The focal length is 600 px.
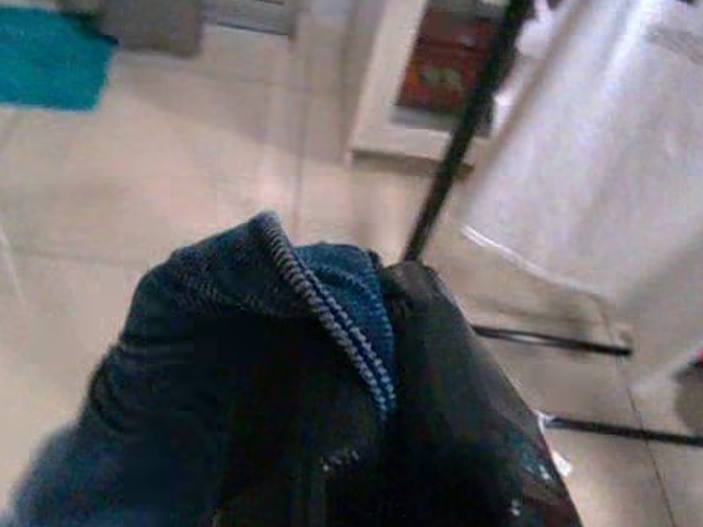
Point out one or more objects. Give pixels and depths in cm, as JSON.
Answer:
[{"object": "denim", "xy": [231, 272], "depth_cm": 8.0}]

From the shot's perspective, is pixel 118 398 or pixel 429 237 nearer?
pixel 118 398

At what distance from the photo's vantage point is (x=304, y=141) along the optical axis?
3.813 feet

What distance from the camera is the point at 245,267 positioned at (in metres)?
0.078

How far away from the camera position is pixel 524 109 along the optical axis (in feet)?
2.052

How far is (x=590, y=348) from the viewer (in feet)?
3.213

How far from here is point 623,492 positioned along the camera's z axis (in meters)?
0.867

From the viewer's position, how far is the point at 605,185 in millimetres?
632

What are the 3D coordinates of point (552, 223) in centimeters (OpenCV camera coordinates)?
(23.0, -4.6, 70.0)

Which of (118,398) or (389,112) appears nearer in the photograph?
(118,398)

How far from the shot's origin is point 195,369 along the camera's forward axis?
0.091 metres

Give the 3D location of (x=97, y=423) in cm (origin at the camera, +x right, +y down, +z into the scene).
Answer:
(-4.7, 3.0, 10.9)

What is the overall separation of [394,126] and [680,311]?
61.2 cm

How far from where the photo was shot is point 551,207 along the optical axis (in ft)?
2.247

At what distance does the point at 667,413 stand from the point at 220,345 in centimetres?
101.6

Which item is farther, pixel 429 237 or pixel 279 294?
pixel 429 237

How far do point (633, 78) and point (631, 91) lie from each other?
0.042 feet

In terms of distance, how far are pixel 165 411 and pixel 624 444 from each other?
3.114 ft
